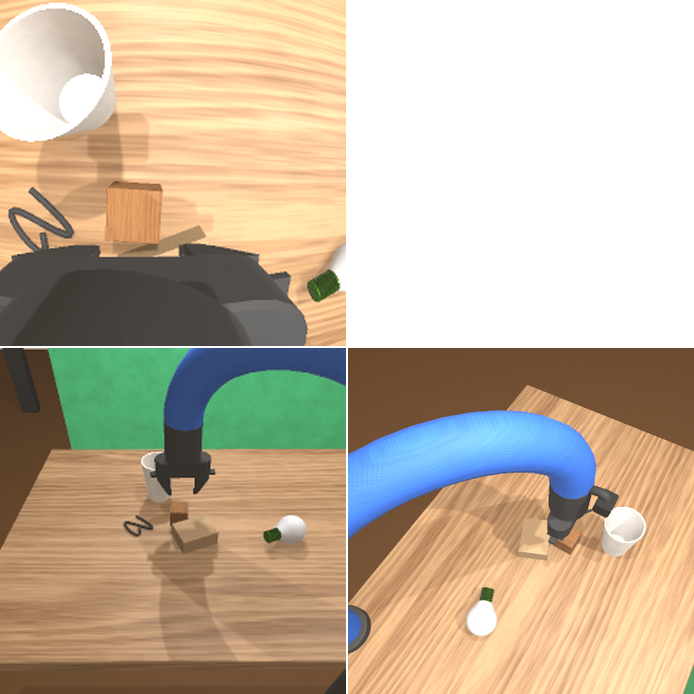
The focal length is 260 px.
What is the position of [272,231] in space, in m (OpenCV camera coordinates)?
(0.096, 0.056, 0.234)

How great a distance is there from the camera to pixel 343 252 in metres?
0.216

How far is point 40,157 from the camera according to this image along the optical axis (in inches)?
8.24

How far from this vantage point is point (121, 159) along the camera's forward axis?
0.216 meters

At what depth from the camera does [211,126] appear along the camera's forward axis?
220mm

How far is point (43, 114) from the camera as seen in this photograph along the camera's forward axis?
170mm

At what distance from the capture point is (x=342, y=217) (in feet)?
0.790

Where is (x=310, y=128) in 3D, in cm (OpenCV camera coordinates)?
(13.6, -4.3, 22.8)

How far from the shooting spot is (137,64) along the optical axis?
0.209 m

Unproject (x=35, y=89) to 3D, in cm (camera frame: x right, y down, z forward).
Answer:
(-9.9, -6.1, 16.2)

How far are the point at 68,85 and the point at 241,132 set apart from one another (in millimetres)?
158

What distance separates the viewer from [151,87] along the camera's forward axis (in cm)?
21.2

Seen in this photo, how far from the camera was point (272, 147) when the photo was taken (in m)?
0.226
